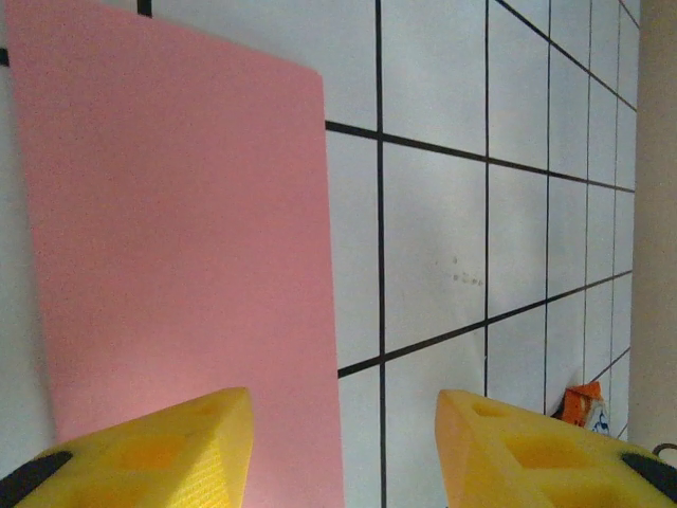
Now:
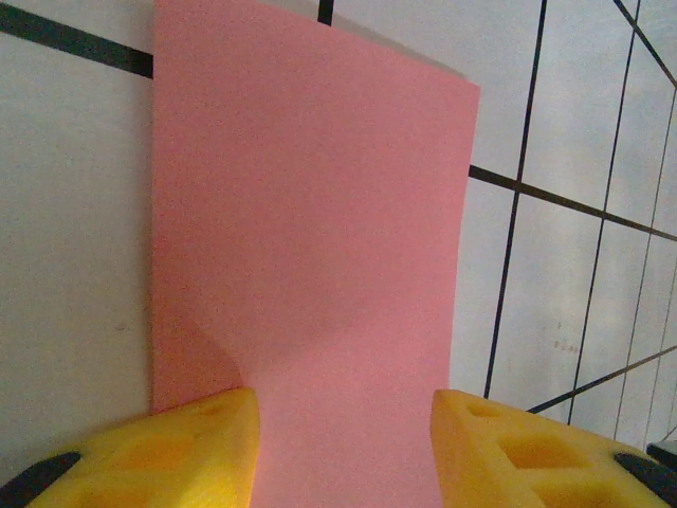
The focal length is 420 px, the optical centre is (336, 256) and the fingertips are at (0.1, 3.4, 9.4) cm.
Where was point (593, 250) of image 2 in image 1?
[482, 189]
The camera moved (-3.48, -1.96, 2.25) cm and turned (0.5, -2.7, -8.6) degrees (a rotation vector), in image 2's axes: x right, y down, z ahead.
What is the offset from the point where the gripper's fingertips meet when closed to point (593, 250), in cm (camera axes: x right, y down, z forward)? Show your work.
Same point in image 1: (482, 189)
Lens distortion: small
Corrected for the turn = (482, 189) rotated by (-0.5, 2.7, 8.6) degrees = (513, 216)
Parallax in x = 513 - 593 = -80 px
Pixels from centre = 513 - 336 = 177 px
Depth = (focal length * move right - pixels from centre * move ahead) / parallax = (420 * (-3.48) - 177 * 2.25) / (-80) = (-1461.6 - 398.25) / (-80) = -1859.85 / (-80) = 23.2 cm
Right of the camera ≈ 14.4 cm
Down from the camera ≈ -0.3 cm
Offset = (right, down, depth) - fingertips = (14.4, -0.3, 23.2) - (0.1, 3.4, 9.4) = (14.3, -3.7, 13.8) cm
If I closed now, would that point be between the fingertips? no
